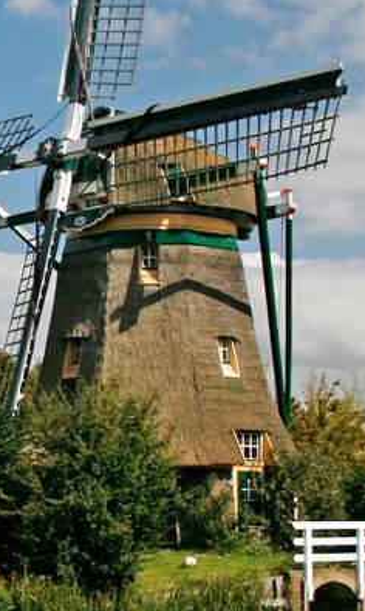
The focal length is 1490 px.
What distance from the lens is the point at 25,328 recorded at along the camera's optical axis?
113ft

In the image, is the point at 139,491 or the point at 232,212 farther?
the point at 232,212

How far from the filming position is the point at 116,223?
35.1 metres

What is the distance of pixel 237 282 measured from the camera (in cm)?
3623

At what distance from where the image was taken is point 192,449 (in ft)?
111

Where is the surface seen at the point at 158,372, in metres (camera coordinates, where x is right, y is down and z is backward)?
(-0.56, 1.54, -34.56)

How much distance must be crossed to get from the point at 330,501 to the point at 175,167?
8.42 m

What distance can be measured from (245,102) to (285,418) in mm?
8078

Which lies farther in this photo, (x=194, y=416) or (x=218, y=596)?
(x=194, y=416)

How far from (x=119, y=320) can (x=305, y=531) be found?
8.36 meters

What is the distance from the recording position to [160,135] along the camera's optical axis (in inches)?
1325

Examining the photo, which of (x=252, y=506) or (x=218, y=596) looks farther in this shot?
(x=252, y=506)

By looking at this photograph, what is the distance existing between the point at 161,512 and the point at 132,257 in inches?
283

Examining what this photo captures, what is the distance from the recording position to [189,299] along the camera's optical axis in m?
35.1

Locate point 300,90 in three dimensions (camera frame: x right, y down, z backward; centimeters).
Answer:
(252, -459, -3179)

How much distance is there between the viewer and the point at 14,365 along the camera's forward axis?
34.5 m

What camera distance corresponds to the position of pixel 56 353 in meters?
36.4

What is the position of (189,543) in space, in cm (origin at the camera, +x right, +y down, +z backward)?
(15, 530, -3323)

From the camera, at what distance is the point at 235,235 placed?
36.5 meters

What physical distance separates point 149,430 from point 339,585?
16.1 ft

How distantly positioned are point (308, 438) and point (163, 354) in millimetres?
9352
